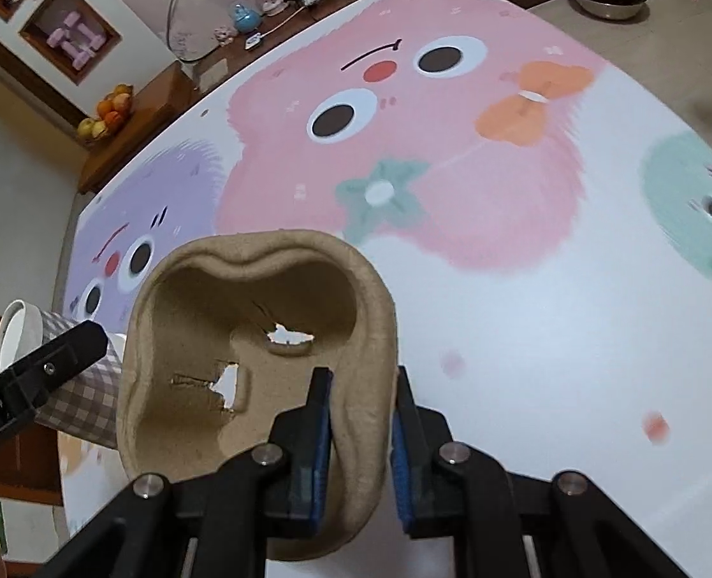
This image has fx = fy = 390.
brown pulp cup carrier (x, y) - (255, 348)
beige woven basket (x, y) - no beige woven basket visible
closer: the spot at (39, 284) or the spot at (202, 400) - the spot at (202, 400)
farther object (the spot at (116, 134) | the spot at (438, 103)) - the spot at (116, 134)
